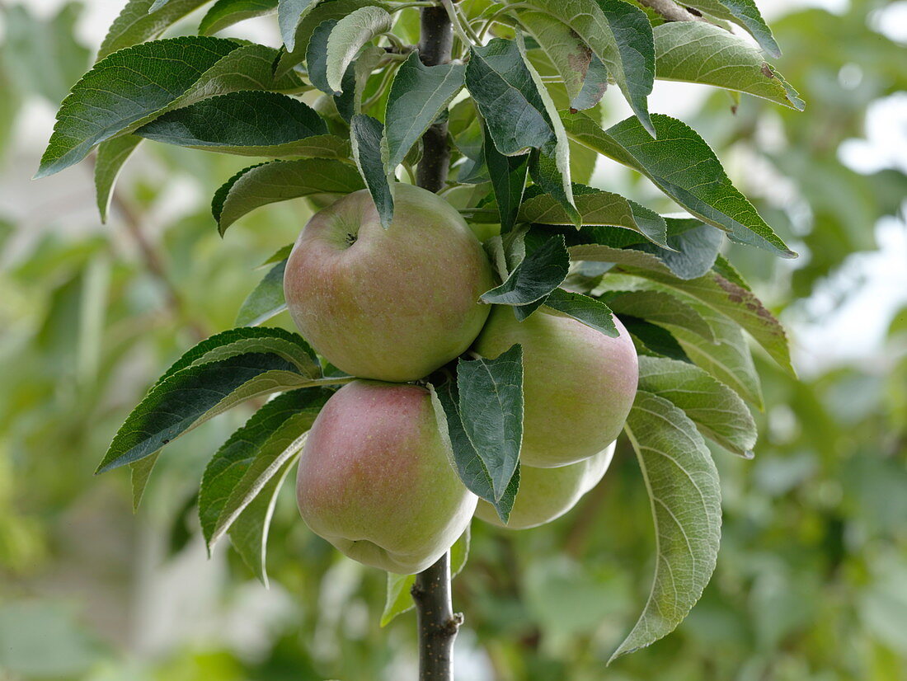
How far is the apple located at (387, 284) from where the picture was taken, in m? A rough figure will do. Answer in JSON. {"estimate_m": 0.49}
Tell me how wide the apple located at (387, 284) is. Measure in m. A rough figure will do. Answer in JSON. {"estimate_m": 0.07}
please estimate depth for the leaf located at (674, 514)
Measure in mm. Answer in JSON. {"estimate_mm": 539}
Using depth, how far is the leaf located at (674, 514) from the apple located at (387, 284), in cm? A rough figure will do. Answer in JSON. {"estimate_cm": 15}
